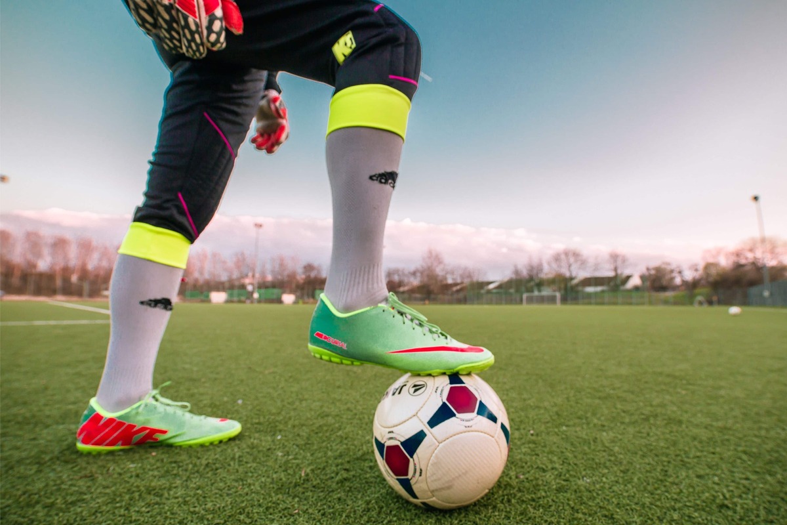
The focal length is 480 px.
Operator: Would a 3 inches slot accommodate the green soccer cleat at (390, 340) widthwise?
a: Yes
b: No
Robot: b: No
Operator: What does the green soccer cleat at (390, 340) measure lengthwise?
a: 3.0 inches
b: 6.0 inches
c: 23.0 inches
d: 11.7 inches
Robot: d: 11.7 inches
Operator: For a 20 inches opening, is the soccer ball at (441, 438) narrow enough?
a: Yes
b: No
Robot: a: Yes
Operator: Actual length of the neon yellow sock cuff at (370, 109), please.
a: 18.5 inches
b: 4.8 inches
c: 9.4 inches
d: 36.4 inches
Robot: b: 4.8 inches
Operator: distance the neon yellow sock cuff at (370, 109) and the goalkeeper glove at (271, 123)
a: 33.2 inches
b: 9.0 inches
c: 17.3 inches
Robot: c: 17.3 inches
Operator: Q: distance between the green soccer cleat at (390, 340) and the soccer ball at (441, 438)?
a: 14.3 inches
b: 6.8 inches
Robot: b: 6.8 inches
